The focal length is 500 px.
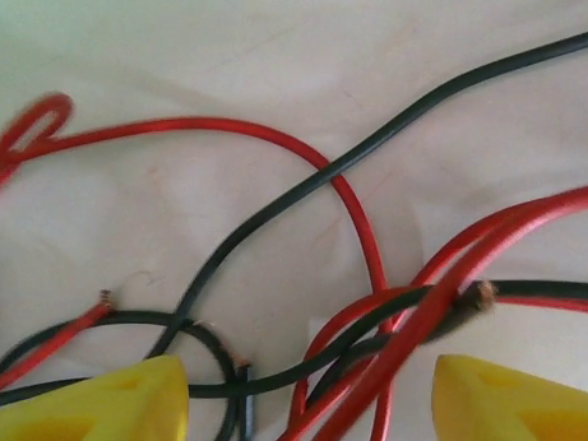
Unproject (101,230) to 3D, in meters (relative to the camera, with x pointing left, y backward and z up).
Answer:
(0.051, -0.133, -0.002)

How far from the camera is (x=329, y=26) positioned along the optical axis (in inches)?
4.57

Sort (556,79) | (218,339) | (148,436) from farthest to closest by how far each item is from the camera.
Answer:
(218,339)
(556,79)
(148,436)

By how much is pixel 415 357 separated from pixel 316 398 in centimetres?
2.4

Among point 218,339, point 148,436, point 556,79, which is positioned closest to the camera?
point 148,436

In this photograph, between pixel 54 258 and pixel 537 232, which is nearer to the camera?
pixel 537 232

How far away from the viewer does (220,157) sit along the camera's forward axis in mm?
124

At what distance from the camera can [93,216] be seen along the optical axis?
0.436ft

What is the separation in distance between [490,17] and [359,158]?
0.140 feet

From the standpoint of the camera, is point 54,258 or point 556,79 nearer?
point 556,79

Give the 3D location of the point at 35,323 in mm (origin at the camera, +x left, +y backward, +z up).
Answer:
(71, -139, -28)

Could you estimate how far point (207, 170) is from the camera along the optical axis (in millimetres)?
125

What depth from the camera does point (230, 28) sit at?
0.121m

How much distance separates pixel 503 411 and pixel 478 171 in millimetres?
56

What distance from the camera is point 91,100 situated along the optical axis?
0.430 ft

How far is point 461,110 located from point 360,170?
1.03 inches

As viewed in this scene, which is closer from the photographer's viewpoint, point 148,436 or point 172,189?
point 148,436

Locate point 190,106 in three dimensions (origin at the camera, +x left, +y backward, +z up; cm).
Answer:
(2.6, -12.5, 2.9)

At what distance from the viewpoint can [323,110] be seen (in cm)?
11.8

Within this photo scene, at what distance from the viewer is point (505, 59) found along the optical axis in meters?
0.107

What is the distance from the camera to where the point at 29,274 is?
0.453 feet

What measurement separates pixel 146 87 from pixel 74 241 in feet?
0.149

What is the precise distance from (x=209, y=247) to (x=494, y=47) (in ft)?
0.267
